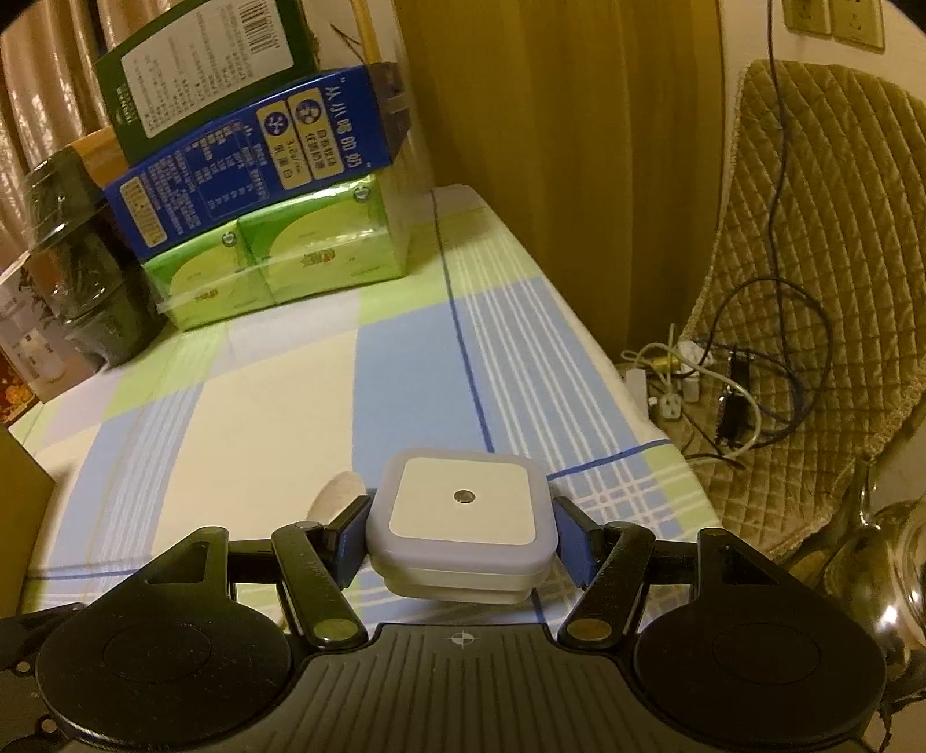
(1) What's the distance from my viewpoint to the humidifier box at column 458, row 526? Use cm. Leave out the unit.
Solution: 11.6
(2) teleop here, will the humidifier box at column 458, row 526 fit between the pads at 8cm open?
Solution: yes
